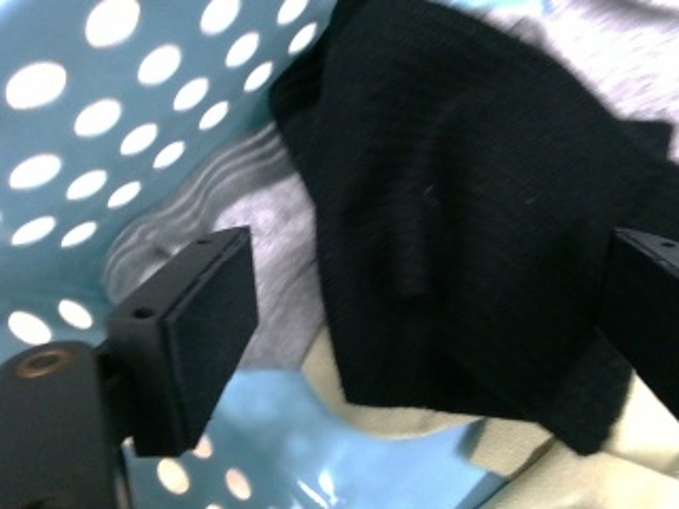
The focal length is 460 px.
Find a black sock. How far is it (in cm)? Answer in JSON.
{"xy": [478, 213], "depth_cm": 9.9}
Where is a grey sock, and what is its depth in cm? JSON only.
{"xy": [266, 244], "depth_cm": 11.6}
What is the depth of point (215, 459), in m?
0.124
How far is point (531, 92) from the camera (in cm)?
10.5
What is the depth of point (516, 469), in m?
0.143
